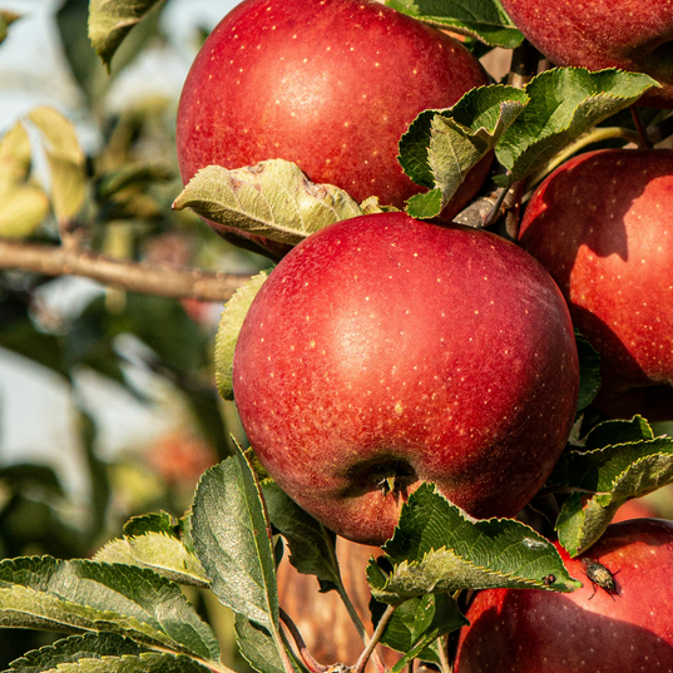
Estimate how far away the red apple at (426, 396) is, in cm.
125.1
